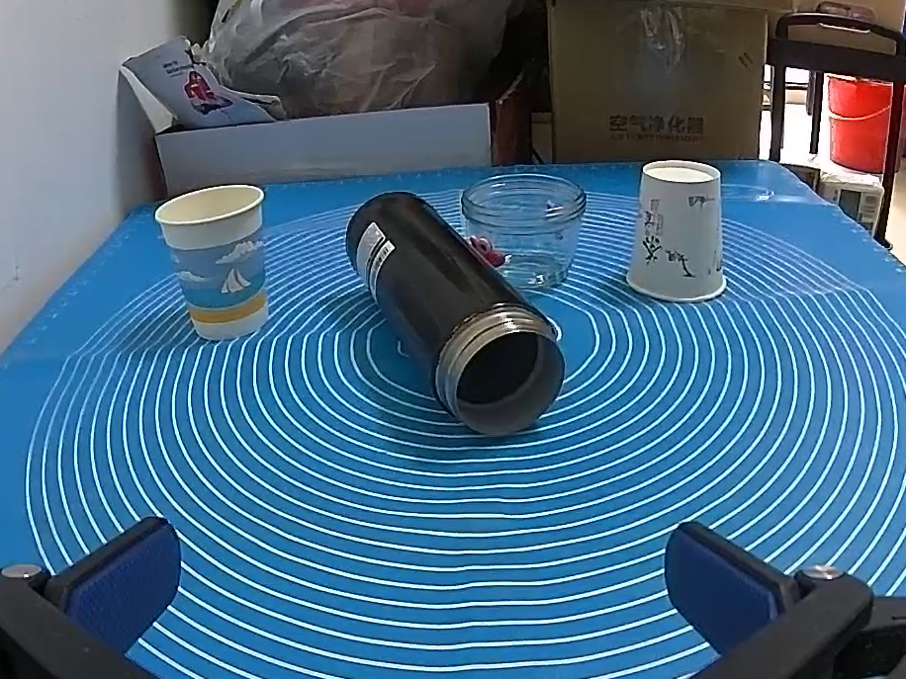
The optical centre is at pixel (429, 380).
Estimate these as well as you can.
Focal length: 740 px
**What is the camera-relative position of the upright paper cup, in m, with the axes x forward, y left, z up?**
(0.436, 0.130, 0.055)

